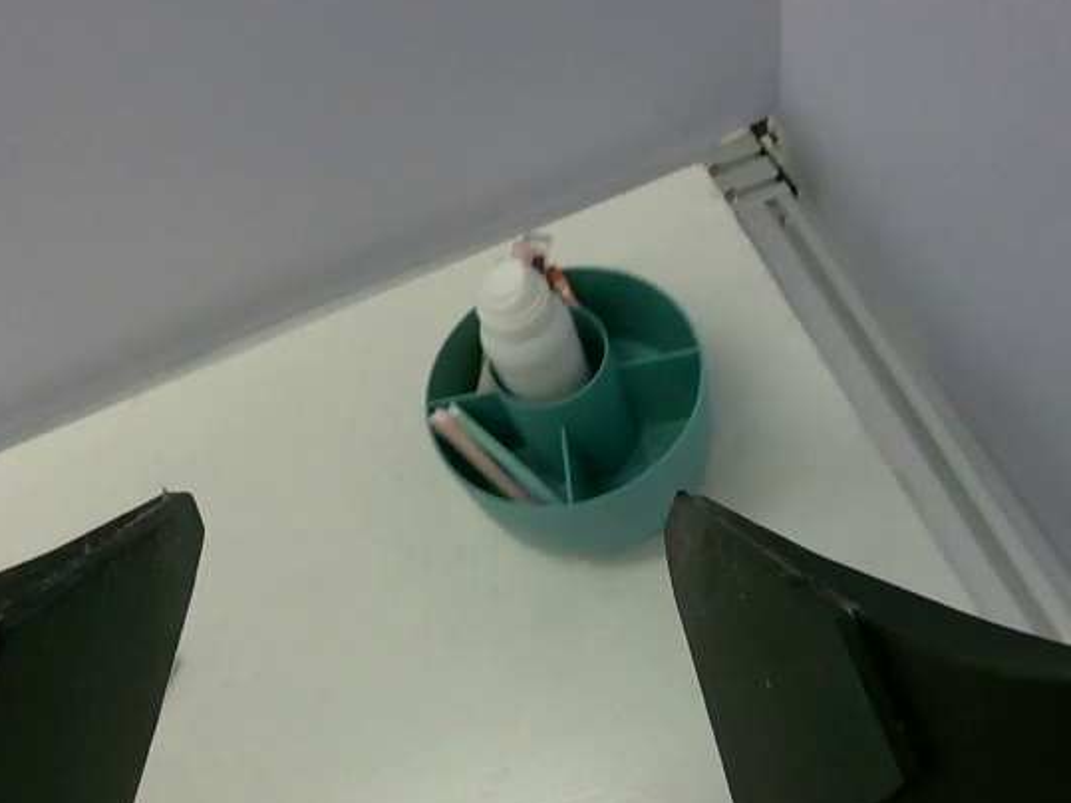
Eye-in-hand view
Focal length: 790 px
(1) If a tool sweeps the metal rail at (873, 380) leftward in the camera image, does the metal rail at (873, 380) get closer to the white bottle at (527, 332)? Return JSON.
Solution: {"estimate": "yes"}
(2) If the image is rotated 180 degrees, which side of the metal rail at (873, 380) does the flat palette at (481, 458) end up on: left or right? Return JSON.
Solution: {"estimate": "right"}
